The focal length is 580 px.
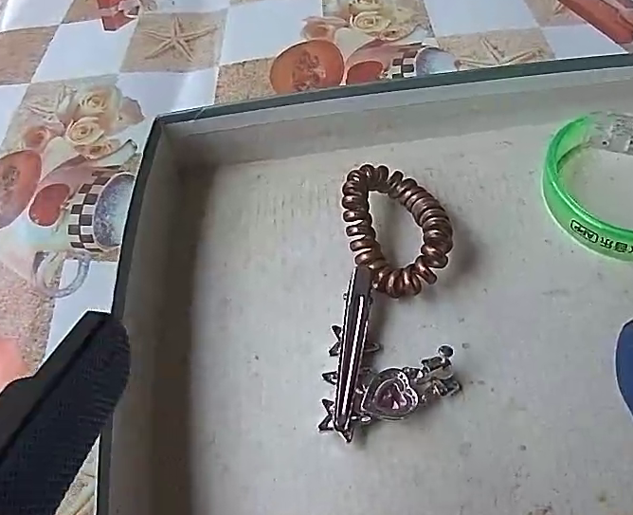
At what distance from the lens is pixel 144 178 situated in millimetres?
232

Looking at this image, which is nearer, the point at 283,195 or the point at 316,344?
the point at 316,344

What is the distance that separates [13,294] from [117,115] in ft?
0.386

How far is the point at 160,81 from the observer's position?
1.044 ft

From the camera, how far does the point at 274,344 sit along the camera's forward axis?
0.216 meters

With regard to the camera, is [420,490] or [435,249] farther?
[435,249]

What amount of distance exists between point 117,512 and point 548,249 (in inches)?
7.12

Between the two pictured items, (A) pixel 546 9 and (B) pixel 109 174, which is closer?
(B) pixel 109 174

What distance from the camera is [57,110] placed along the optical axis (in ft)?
1.014

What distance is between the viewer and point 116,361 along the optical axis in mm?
110

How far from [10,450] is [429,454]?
0.461 feet

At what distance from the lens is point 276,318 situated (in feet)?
0.728

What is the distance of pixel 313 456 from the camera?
190 mm

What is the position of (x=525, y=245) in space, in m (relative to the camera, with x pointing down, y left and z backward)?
(-0.003, -0.082, -0.222)

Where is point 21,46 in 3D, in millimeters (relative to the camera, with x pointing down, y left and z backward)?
(-136, 210, -352)

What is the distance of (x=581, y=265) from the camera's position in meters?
0.212

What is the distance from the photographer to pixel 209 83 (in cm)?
31.5

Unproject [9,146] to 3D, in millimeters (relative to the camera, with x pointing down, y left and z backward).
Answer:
(-55, 174, -294)

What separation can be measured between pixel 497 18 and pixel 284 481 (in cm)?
27.8

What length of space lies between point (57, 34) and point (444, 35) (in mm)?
262

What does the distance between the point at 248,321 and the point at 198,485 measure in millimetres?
66

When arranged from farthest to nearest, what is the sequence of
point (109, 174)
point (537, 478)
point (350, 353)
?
point (109, 174)
point (350, 353)
point (537, 478)

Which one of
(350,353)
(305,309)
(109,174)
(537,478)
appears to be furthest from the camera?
(109,174)
